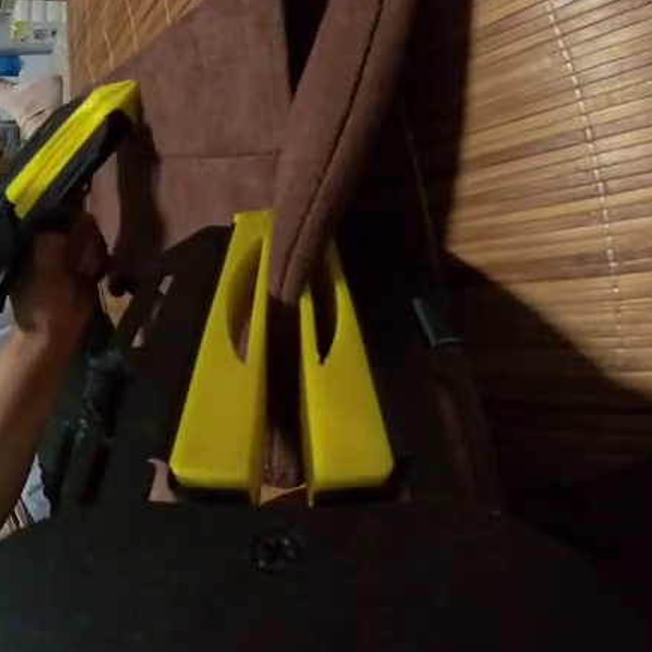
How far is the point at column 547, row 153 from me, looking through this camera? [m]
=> 0.130 meters.
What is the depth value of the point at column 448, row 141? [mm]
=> 155 millimeters.
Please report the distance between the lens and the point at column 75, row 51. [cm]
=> 48.3 centimeters.
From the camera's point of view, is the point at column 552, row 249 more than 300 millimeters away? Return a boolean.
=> False
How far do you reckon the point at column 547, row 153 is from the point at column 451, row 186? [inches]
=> 1.7 inches.
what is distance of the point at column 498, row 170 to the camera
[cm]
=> 14.5 centimeters.
